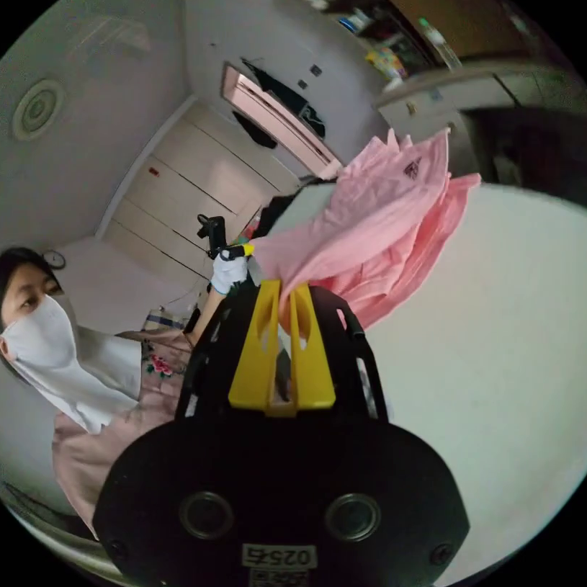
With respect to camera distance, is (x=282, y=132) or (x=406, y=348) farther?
(x=282, y=132)

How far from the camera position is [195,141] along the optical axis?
2155 millimetres

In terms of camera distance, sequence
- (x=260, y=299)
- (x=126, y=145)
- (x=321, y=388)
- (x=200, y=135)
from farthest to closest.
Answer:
(x=200, y=135)
(x=126, y=145)
(x=260, y=299)
(x=321, y=388)

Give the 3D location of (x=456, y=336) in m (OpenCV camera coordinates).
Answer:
(0.169, 0.047, 0.171)

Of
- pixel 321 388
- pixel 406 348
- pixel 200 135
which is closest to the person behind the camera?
pixel 321 388

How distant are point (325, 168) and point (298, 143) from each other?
489 millimetres

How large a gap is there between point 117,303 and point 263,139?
3.30 metres

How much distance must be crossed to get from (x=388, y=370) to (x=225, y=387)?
0.21 m

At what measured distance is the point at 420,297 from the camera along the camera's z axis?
0.731 ft

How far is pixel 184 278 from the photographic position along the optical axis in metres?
2.88

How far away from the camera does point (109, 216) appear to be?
6.861 feet

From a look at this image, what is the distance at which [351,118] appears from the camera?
121.8cm

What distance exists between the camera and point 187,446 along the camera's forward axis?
0.136 ft

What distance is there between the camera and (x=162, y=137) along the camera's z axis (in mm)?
1959

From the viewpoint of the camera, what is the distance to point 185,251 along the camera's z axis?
2.74m

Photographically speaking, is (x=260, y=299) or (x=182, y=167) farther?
(x=182, y=167)

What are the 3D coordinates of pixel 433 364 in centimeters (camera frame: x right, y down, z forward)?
(14.7, 7.5, 17.8)

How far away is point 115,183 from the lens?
1872mm

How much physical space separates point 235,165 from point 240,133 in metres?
0.49

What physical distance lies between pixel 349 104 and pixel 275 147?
4.827 feet

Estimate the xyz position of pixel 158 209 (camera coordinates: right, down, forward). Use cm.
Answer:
(-191.8, -116.5, 236.4)

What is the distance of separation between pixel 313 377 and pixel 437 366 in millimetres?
184
